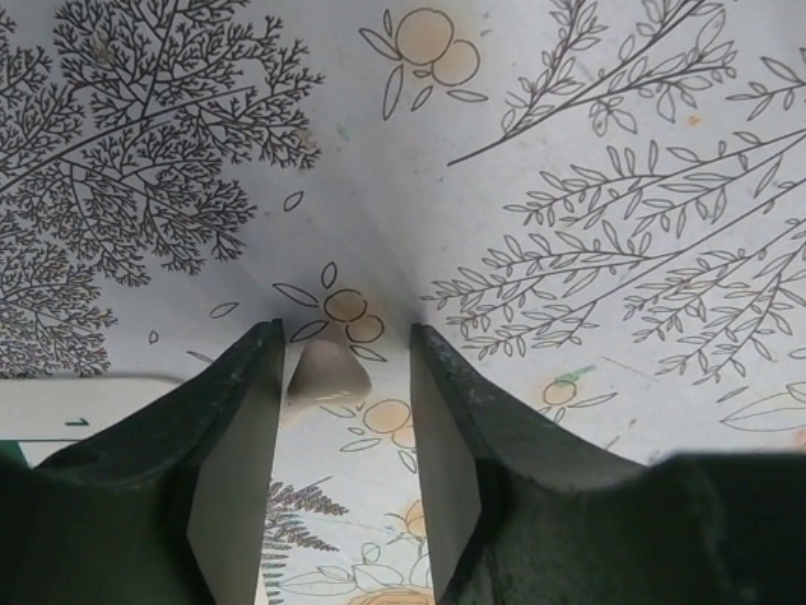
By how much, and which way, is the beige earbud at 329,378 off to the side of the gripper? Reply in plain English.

Laterally, the beige earbud at 329,378 lies away from the gripper tips by 0.3 centimeters left.

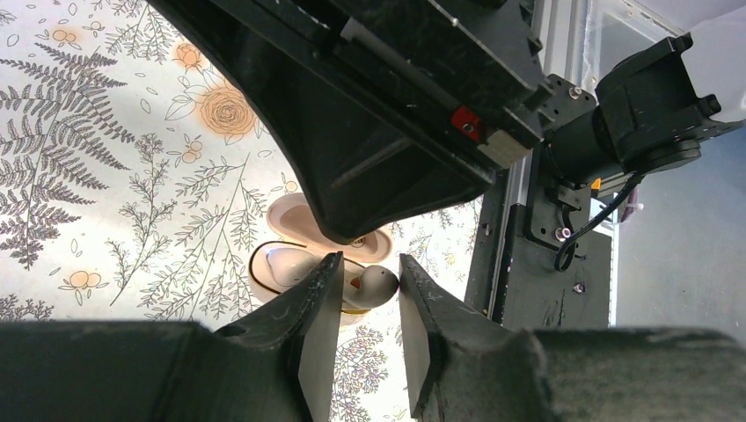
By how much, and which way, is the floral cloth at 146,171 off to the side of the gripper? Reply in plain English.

Laterally, the floral cloth at 146,171 lies away from the gripper tips by 16.0 centimeters left.

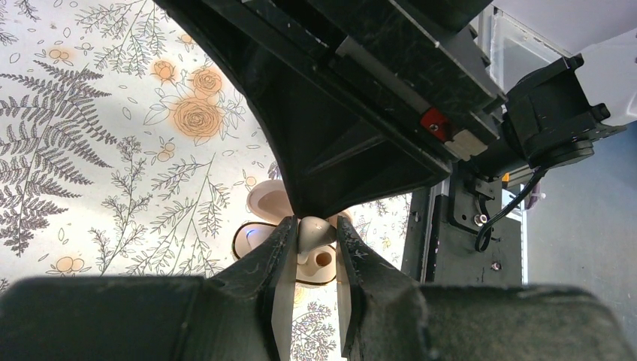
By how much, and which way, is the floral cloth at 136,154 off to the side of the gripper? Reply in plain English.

Laterally, the floral cloth at 136,154 lies away from the gripper tips by 15.2 centimeters left.

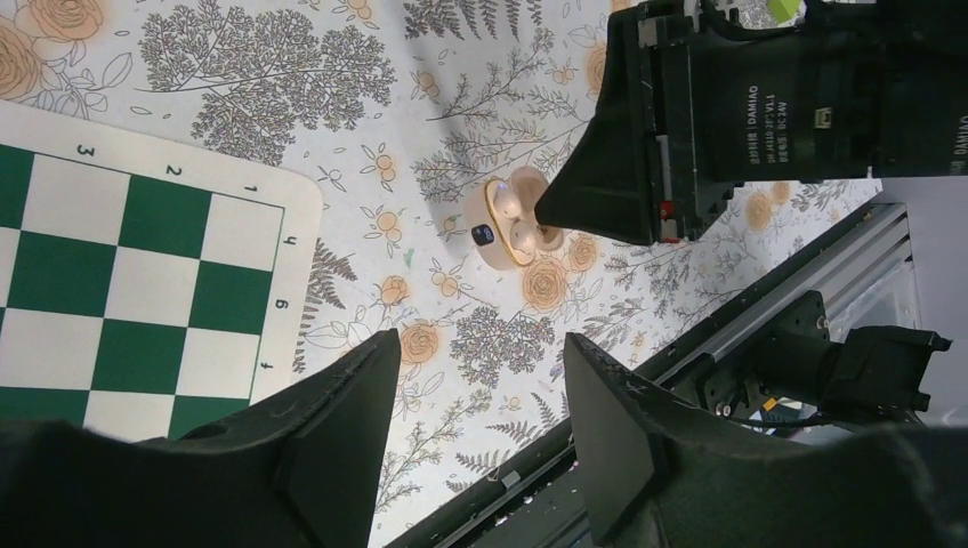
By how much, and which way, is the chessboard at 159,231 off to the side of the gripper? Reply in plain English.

Laterally, the chessboard at 159,231 lies away from the gripper tips by 16.9 centimeters left.

